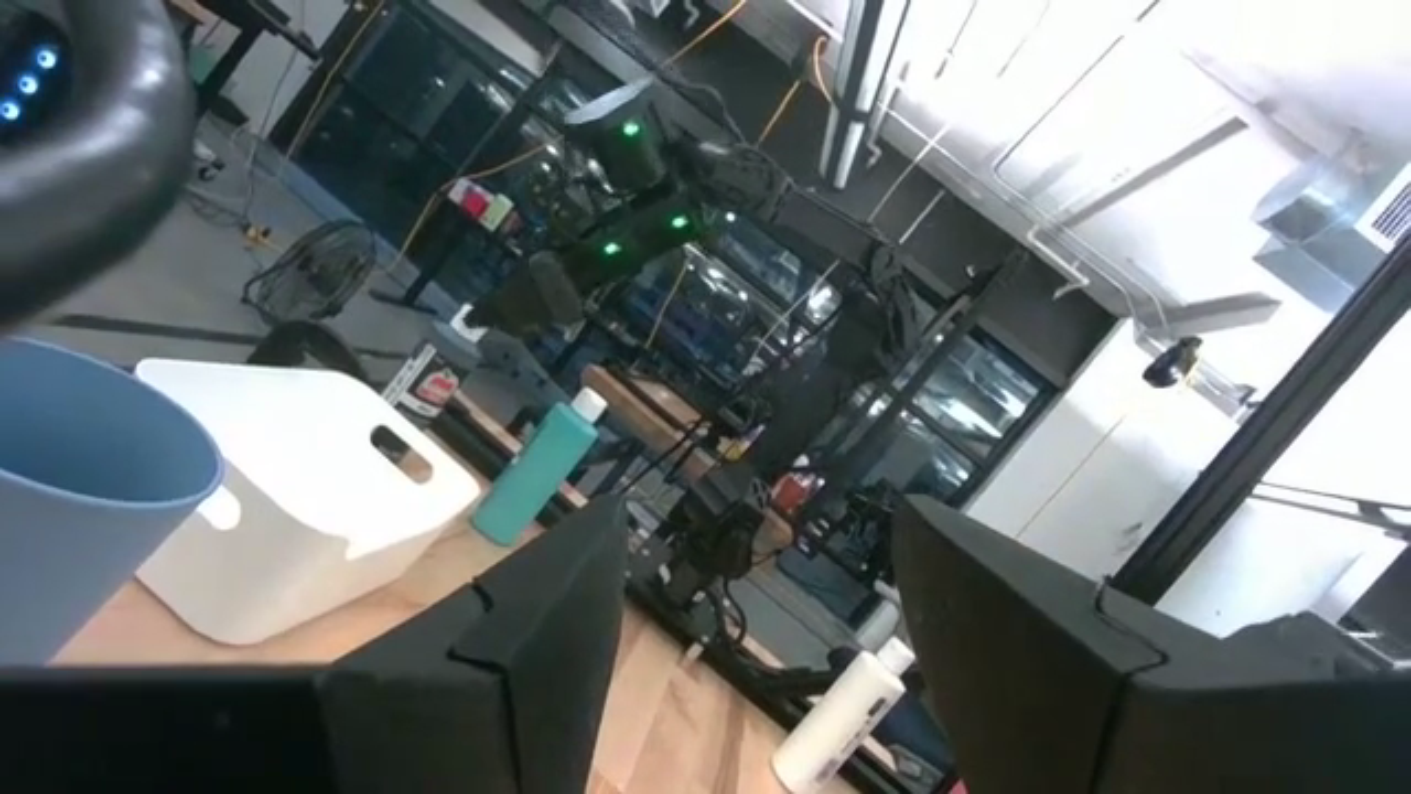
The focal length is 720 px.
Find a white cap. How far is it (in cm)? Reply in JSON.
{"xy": [589, 404], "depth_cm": 67.3}
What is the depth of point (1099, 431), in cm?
443.4
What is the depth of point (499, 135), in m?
4.491
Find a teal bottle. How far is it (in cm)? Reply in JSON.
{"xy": [525, 486], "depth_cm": 65.7}
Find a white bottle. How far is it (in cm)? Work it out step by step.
Pixel: (816, 750)
Edges: (824, 697), (867, 734)
Size in pixels = √((867 - 824)² + (734 - 697)²) = 57 px
Physical size ≈ 5.0 cm
Distance = focal length · physical size / size in pixels = 720 · 5.0 / 57 = 63.2 cm
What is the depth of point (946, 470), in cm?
452.2
